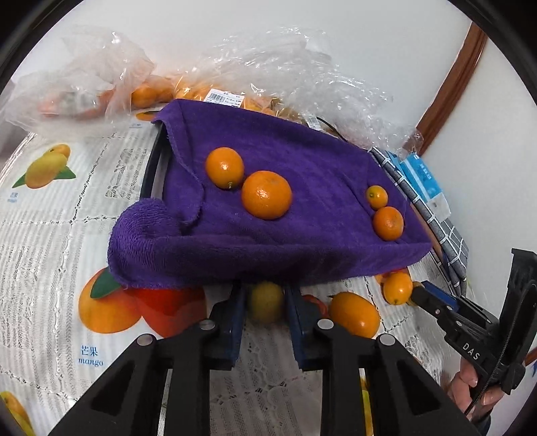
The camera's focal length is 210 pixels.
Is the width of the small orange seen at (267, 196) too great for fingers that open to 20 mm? yes
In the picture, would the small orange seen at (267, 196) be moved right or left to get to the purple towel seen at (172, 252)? left
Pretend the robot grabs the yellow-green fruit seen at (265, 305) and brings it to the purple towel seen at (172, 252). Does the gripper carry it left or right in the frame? left
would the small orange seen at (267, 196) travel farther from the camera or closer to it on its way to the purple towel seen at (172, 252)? closer
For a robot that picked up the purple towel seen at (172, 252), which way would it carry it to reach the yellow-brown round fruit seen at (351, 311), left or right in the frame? right
